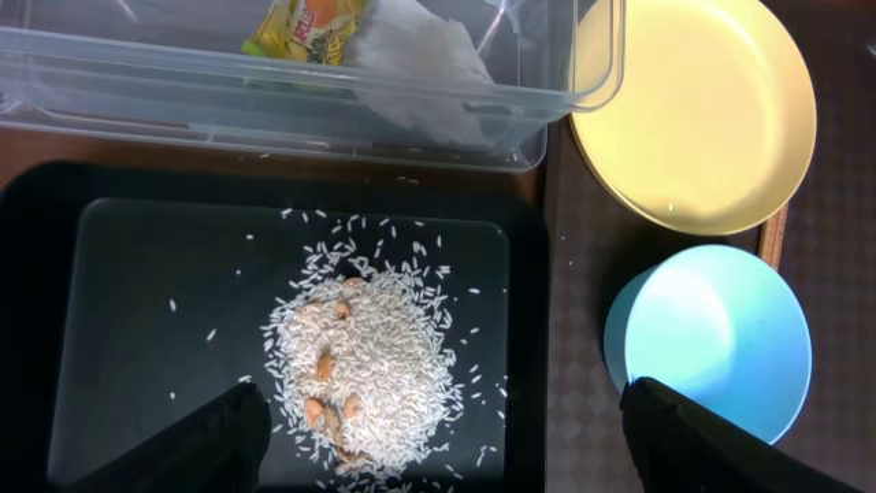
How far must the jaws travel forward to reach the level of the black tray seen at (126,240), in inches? 6.0in.
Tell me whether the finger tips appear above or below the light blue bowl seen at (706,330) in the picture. Below.
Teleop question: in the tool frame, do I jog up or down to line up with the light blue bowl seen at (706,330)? Down.
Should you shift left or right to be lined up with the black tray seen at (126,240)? Left.
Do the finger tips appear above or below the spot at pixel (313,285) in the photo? Below.
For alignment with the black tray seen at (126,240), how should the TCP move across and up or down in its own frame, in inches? Left by 6.9in, down by 1.3in.
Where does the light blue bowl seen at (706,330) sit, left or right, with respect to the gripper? Right.
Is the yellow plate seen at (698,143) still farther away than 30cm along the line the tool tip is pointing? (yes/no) No.
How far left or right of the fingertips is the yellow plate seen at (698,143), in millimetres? Right by 182mm.
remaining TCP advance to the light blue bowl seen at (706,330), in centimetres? 17.0cm.
